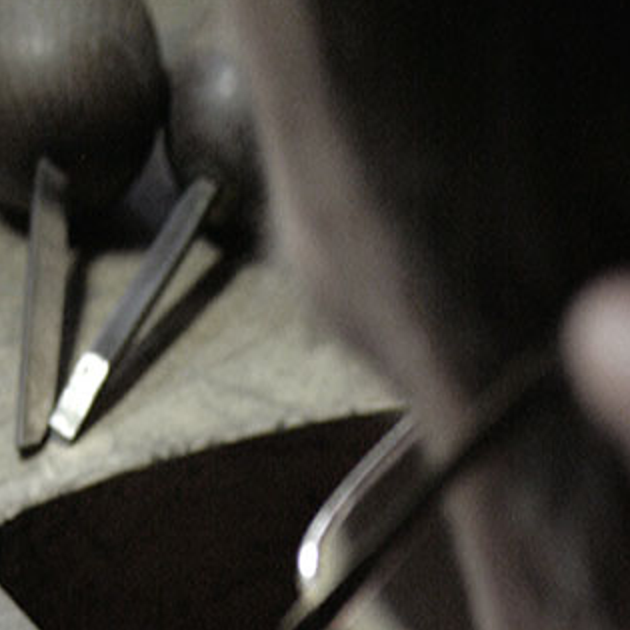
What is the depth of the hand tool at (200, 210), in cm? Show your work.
Edges: (213, 47), (70, 444)
Real span across the view ~ 7.4 cm
Apparent span = sqrt((213 - 70)**2 + (444 - 47)**2) = 422 px
Focal length ~ 4790 px
Depth = focal length * real span / apparent span = 4790 * 7.4 / 422 = 84.0 cm
